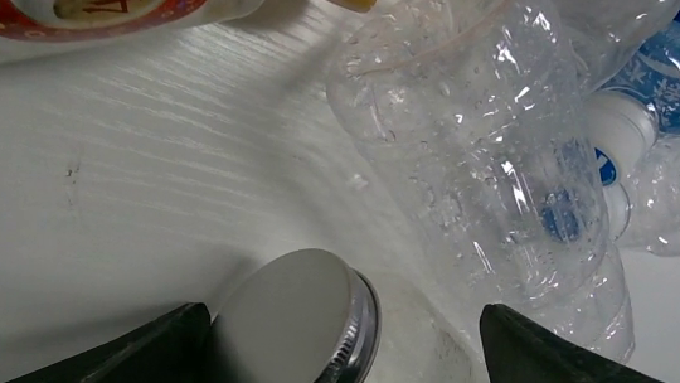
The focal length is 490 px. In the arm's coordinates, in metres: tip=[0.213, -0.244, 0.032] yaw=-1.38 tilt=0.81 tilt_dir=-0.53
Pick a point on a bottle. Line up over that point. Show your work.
Bottle: at (317, 377)
Spot straight below the gripper: (299, 285)
Error right in the image ≈ -0.026 m (measured parallel to the ground, though from here the point appears right of the landing spot)
Error up in the image ≈ 0.002 m
Image right, in the arm's axes = (cos(yaw), sin(yaw)) = (cos(-1.38), sin(-1.38)) = (0.190, -0.982)
Image up, in the arm's axes = (-sin(yaw), cos(yaw)) = (0.982, 0.190)
Move = error right × image right + error up × image up = -0.026 × (0.190, -0.982) + 0.002 × (0.982, 0.190) = (-0.003, 0.026) m
Target = tip + move = (0.213, -0.244) + (-0.003, 0.026) = (0.210, -0.218) m
Length of the move = √((-0.003)² + 0.026²) = 0.026 m
Lined up before moving (within 0.02 m)? 0.026 ≥ 0.02, so no
